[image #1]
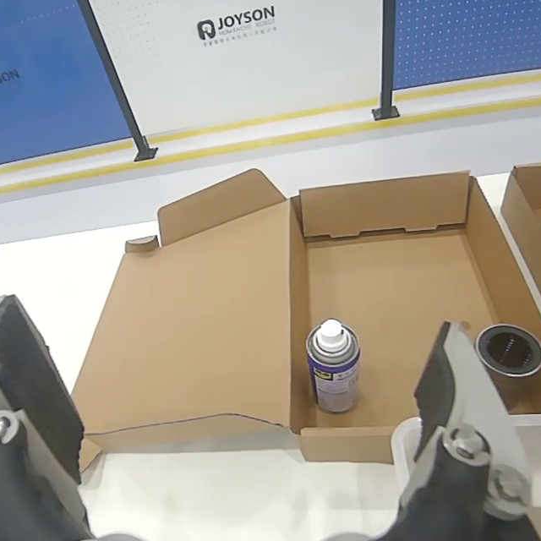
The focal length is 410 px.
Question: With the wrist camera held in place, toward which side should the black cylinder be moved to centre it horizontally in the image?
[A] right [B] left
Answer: B

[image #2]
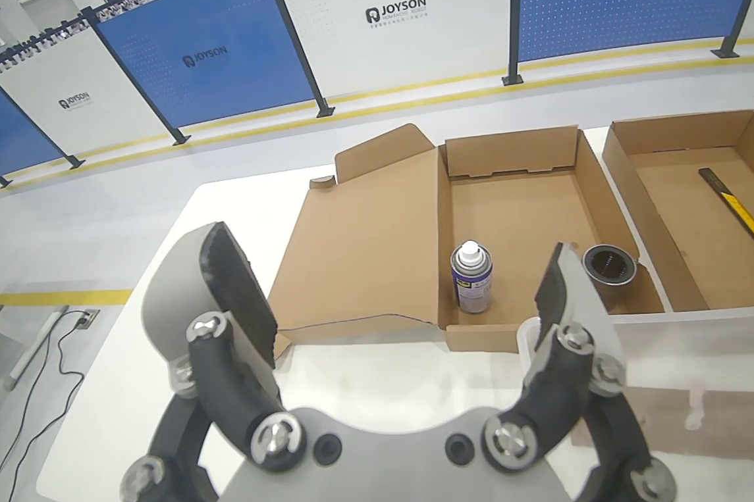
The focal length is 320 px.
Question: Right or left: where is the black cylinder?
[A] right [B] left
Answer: A

